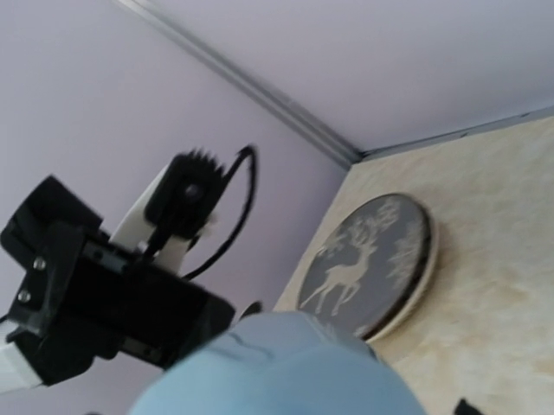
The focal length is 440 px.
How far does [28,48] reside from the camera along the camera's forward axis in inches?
26.78

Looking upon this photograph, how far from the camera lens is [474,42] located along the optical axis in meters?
0.463

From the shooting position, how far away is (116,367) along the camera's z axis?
2.320 feet

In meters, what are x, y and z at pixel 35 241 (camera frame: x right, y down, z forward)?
(-0.179, 0.026, 0.310)

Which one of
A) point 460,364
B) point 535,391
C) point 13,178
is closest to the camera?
point 535,391

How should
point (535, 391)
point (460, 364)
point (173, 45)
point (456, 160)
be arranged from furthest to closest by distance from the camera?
point (173, 45) → point (456, 160) → point (460, 364) → point (535, 391)

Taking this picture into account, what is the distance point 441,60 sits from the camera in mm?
519

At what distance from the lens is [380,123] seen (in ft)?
2.398

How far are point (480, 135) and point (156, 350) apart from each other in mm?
476

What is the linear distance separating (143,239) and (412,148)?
53.3 centimetres

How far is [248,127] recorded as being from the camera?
0.821 meters

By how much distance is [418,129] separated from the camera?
26.84 inches

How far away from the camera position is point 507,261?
0.390m

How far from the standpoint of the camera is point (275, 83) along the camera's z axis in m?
0.797

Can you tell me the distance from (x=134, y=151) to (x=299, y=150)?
12.30 inches

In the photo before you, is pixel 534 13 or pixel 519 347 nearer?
pixel 519 347

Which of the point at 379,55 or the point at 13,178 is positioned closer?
the point at 379,55

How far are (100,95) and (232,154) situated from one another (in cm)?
25.7

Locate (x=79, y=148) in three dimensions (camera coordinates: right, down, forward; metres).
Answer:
(-0.326, -0.101, 0.705)

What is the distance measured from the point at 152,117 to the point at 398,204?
0.458 meters

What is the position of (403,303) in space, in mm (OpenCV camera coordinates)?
(129, 94, 420)

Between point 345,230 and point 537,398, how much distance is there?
1.150ft

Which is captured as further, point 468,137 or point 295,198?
point 295,198
